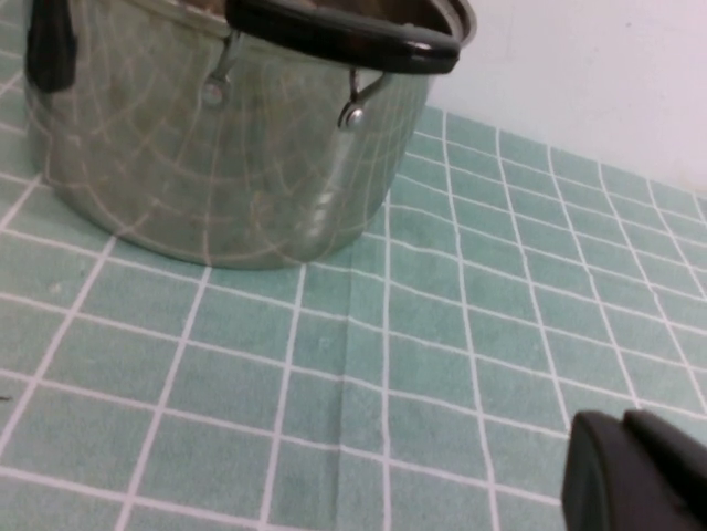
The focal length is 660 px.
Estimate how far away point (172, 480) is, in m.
0.246
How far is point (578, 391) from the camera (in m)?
0.355
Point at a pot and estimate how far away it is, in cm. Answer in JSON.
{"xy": [229, 133], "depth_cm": 28.4}
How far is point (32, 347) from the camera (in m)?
0.271
